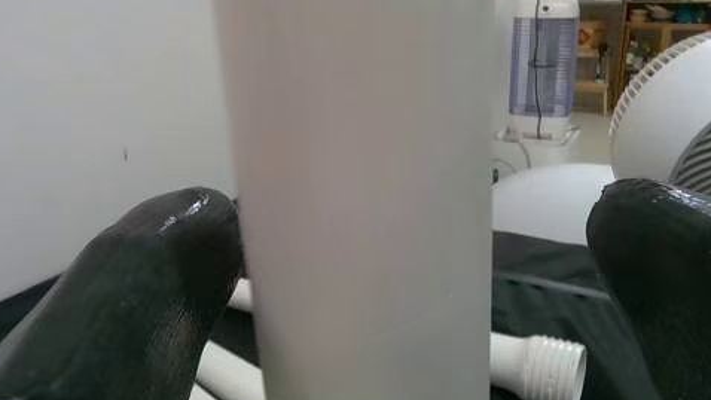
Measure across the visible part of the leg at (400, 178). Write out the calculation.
Real size ≈ 3.5 cm
Endpoints: (237, 178), (490, 178)
Apparent size = 490 - 237 = 253 px
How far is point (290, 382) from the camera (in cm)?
8.5
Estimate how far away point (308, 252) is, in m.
0.078
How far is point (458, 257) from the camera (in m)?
0.082
